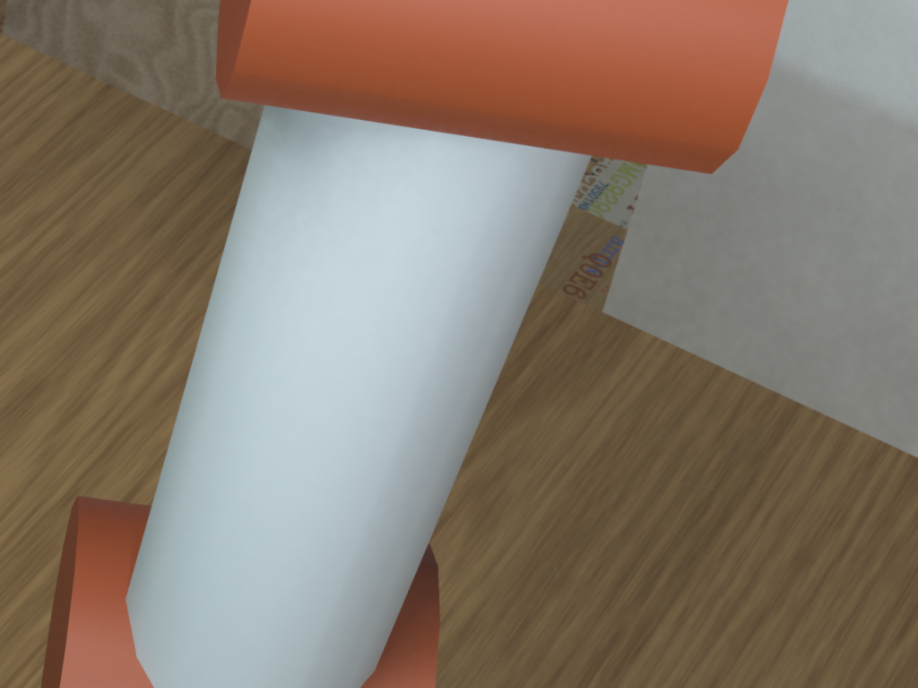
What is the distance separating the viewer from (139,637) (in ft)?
3.00

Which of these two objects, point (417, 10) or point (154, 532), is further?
point (154, 532)

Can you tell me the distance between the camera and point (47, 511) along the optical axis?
1.26m

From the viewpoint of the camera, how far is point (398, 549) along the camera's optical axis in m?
0.85

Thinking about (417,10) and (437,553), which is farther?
(437,553)

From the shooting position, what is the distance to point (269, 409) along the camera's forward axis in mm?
795

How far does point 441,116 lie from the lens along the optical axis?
0.68m

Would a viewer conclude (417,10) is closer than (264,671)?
Yes

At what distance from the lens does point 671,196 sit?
2001mm

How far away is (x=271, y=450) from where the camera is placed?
807 millimetres

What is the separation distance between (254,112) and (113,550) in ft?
5.42

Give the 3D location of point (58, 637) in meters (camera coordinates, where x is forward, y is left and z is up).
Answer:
(0.956, 0.109, -0.080)

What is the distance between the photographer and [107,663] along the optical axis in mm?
921

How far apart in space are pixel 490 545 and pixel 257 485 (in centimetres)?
48.6

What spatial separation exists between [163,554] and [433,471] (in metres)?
0.09

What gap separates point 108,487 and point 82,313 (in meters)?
0.10

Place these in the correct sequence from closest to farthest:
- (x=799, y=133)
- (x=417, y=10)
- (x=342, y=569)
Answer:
1. (x=417, y=10)
2. (x=342, y=569)
3. (x=799, y=133)

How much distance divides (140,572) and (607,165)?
2.20 m

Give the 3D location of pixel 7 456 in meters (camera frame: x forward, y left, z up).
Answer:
(1.283, 0.164, -0.041)

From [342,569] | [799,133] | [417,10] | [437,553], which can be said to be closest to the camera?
[417,10]

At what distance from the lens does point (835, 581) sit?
4.354ft

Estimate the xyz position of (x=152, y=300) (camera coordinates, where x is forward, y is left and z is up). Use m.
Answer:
(1.370, 0.119, 0.017)

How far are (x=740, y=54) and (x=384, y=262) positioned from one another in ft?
0.35
